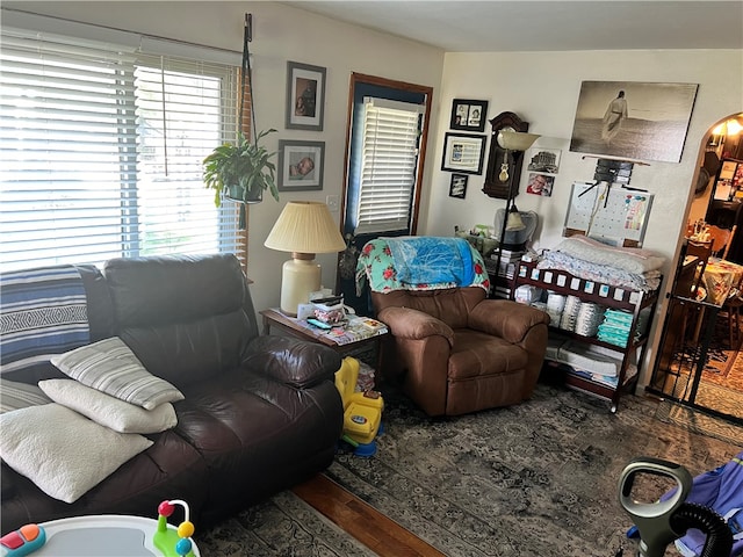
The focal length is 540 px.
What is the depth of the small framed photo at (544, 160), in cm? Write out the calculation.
Edge pixels: (528, 163), (560, 163)
Physical size ~ 24.0 cm
Size in the image = 560 - 528 = 32 px
Depth = focal length * physical size / size in the image = 540 * 24.0 / 32 = 405.0 cm
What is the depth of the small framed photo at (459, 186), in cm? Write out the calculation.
Edge pixels: (460, 173), (456, 198)
Physical size ~ 21.3 cm
Size in the image = sqrt((460 - 456)**2 + (198 - 173)**2) = 25 px
Depth = focal length * physical size / size in the image = 540 * 21.3 / 25 = 460.1 cm
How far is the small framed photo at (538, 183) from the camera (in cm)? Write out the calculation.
Edge pixels: (527, 181), (553, 186)
Physical size ~ 20.5 cm
Size in the image = sqrt((553 - 527)**2 + (186 - 181)**2) = 26 px
Depth = focal length * physical size / size in the image = 540 * 20.5 / 26 = 425.8 cm
